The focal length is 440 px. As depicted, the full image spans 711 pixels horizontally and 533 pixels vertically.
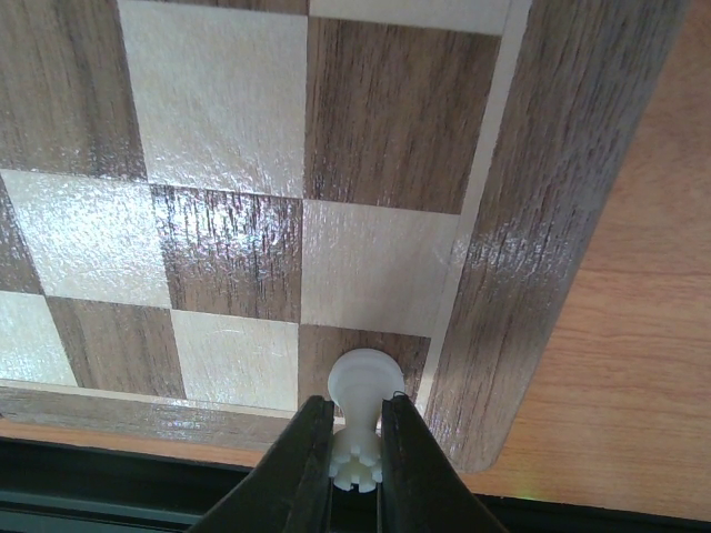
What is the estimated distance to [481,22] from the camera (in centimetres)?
6.5

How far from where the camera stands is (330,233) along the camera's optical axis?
8.6 centimetres

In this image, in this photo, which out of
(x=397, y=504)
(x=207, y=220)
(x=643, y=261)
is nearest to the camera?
(x=397, y=504)

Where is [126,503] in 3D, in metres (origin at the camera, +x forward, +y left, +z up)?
(0.197, 0.105, -0.109)

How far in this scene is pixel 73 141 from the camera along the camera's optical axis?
0.079 meters

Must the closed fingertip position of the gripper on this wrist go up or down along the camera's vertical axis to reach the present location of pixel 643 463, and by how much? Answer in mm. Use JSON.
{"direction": "down", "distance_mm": 38}

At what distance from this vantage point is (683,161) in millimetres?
98

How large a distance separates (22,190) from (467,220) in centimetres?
8.8

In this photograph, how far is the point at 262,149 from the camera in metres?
0.078

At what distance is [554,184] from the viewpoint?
0.256 feet

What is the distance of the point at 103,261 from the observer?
93 millimetres

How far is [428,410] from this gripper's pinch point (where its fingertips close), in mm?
25

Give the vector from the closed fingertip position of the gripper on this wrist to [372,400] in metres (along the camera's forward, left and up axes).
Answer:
(0.001, -0.003, 0.004)

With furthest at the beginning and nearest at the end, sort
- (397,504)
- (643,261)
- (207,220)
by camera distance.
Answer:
(643,261) > (207,220) > (397,504)

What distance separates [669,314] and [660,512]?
10.3 cm

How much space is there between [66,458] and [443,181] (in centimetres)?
22.2

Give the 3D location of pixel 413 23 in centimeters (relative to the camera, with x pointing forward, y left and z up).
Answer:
(6.6, -0.9, 3.7)

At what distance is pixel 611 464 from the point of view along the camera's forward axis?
0.157 metres

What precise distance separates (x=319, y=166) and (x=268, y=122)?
0.012 m

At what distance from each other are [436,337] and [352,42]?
0.063 meters

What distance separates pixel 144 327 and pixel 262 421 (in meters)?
0.041

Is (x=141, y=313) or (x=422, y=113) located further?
(x=141, y=313)

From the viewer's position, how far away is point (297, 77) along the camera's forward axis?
0.234 ft

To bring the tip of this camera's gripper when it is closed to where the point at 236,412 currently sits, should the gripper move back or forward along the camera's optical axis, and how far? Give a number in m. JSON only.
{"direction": "forward", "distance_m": 0.022}

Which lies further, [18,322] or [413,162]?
[18,322]

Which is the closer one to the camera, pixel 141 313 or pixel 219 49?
pixel 219 49

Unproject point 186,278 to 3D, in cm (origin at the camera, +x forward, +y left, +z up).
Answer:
(9.4, 3.7, -0.3)
